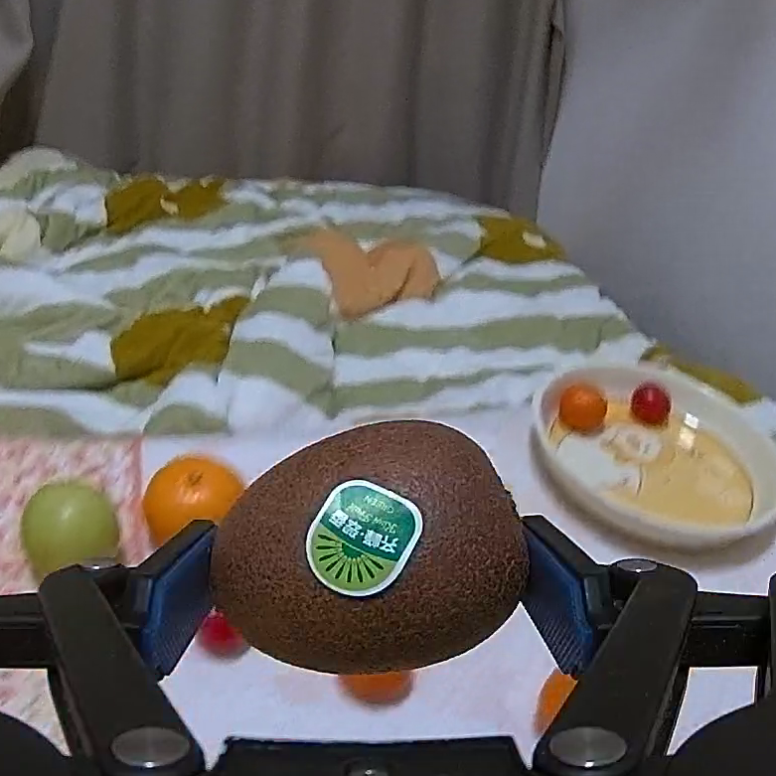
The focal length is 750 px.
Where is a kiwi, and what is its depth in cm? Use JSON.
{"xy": [378, 549], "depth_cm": 12.5}
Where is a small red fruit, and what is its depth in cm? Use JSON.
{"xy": [648, 406], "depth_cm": 55.2}
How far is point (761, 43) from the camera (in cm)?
96.6
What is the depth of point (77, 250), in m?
1.110
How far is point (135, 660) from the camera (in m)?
0.079
